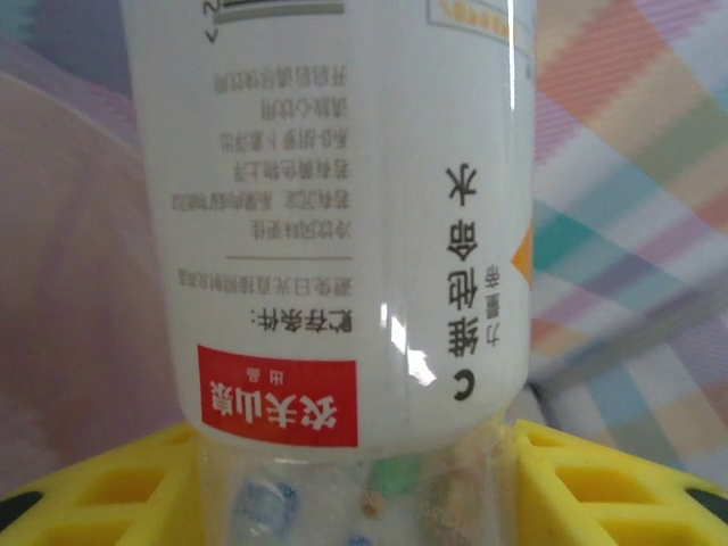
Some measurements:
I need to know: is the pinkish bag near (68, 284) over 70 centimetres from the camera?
no

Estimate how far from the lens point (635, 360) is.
~83.9 centimetres

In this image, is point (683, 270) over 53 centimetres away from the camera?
yes

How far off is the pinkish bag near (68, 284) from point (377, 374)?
~31.3 centimetres

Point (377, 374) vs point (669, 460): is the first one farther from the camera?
no

